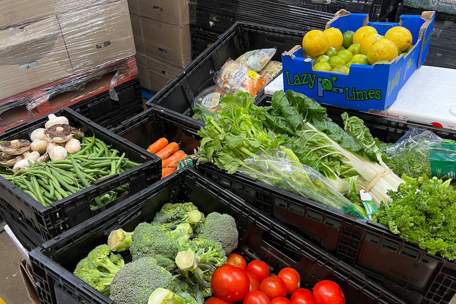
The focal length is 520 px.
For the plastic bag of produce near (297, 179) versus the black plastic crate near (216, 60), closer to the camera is the plastic bag of produce.
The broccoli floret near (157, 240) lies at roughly 41.2 inches from the camera.
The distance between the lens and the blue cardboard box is 48.2 inches.
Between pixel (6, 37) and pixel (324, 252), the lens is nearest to pixel (324, 252).
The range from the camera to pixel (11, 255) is 64.5 inches.
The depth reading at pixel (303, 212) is 41.9 inches.
